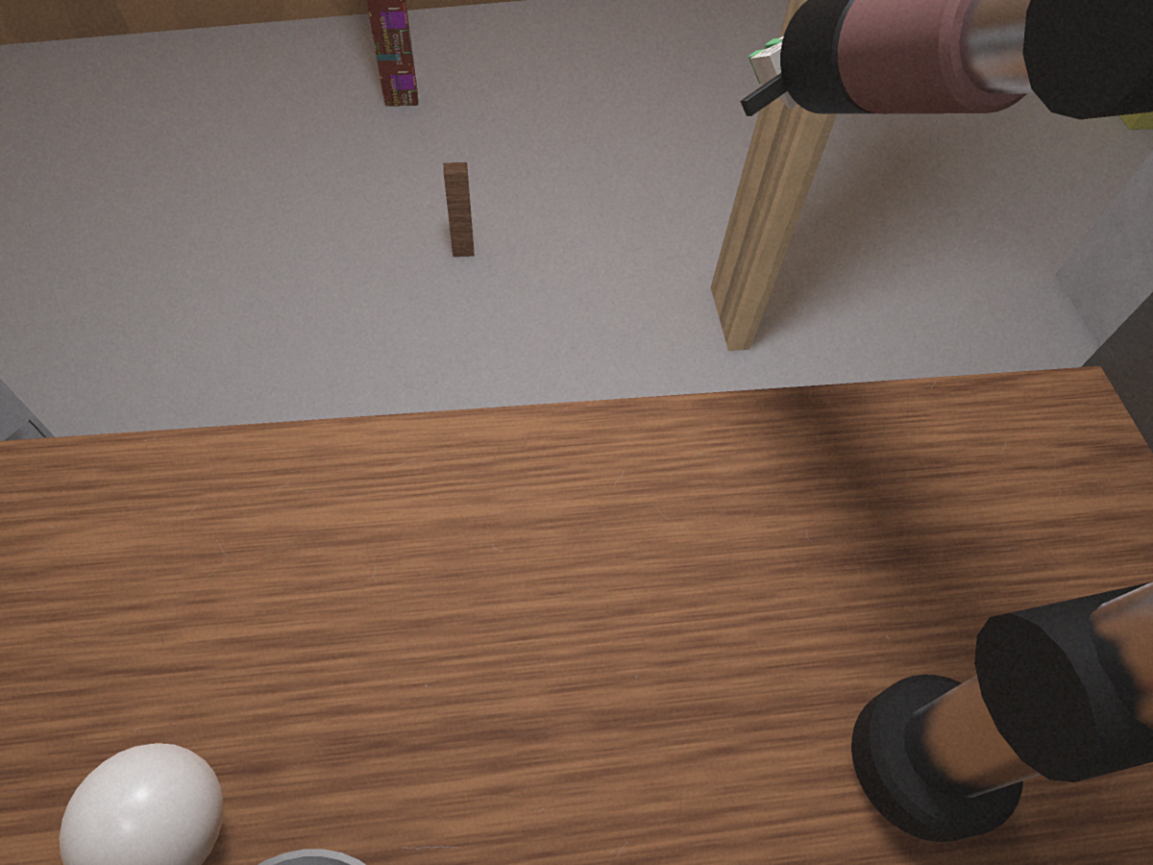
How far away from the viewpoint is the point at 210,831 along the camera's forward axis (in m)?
0.361

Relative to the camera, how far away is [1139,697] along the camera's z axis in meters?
0.252

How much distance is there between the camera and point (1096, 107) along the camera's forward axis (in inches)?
9.92

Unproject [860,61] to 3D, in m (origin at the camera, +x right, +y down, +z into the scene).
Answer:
(0.128, -0.168, 0.356)

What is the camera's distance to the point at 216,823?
367mm

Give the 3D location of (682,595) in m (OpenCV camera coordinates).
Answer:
(0.064, 0.098, 0.475)

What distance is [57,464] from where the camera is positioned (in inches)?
19.77

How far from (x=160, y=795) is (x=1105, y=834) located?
46.9cm

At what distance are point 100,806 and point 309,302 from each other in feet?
4.998

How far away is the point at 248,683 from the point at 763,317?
1.533 meters

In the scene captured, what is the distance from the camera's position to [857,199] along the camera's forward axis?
6.633 ft

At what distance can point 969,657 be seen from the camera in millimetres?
463

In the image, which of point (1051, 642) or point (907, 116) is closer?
point (1051, 642)

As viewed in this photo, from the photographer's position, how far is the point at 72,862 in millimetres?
337

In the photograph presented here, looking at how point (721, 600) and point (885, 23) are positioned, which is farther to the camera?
point (721, 600)

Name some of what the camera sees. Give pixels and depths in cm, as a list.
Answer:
- ball (144, 810): 34.1 cm

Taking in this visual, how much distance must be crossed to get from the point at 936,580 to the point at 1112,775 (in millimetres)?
132

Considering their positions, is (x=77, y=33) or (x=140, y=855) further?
(x=77, y=33)
